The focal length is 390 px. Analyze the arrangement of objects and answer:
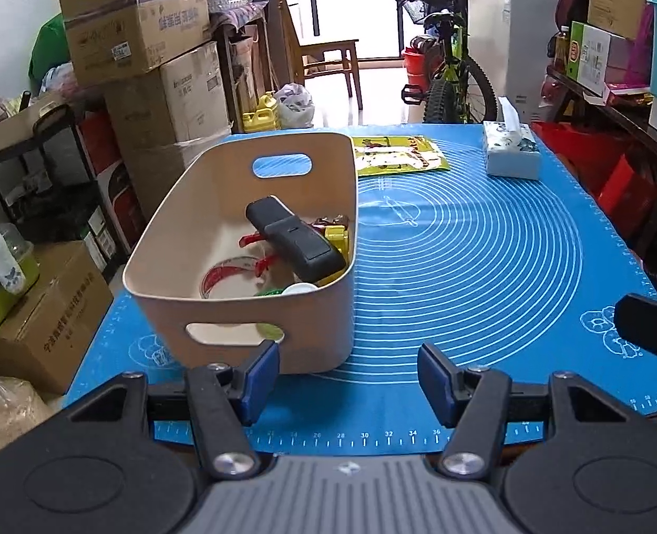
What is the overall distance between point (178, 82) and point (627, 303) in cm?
123.8

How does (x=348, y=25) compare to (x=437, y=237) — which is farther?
(x=348, y=25)

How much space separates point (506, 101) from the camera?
0.60 meters

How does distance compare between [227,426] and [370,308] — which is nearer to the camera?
[227,426]

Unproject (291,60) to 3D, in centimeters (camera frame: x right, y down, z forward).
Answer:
(-22.5, -118.5, 203.5)

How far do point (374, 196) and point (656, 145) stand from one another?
760mm

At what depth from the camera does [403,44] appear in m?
3.01

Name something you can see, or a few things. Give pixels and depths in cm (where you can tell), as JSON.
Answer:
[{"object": "yellow block", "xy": [337, 235]}, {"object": "beige bin", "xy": [245, 301], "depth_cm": 27.1}, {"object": "black case", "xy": [295, 240], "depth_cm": 40.0}, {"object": "worktop", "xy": [481, 269], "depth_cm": 43.7}, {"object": "tissue box", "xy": [513, 151], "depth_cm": 56.1}, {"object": "white cap", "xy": [300, 288]}]

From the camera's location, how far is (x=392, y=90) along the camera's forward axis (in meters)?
2.57

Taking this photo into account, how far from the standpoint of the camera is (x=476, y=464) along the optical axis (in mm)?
57

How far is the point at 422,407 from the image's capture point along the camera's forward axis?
31.6cm

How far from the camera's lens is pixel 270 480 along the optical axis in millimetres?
55

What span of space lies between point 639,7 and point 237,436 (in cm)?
132.9

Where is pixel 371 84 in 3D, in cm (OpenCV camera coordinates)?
(31.0, -137.2, 271.2)

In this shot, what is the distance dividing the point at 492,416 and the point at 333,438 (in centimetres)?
25.9

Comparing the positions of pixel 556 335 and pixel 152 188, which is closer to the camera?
pixel 556 335

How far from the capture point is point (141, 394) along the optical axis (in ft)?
0.27

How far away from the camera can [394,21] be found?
9.529 feet
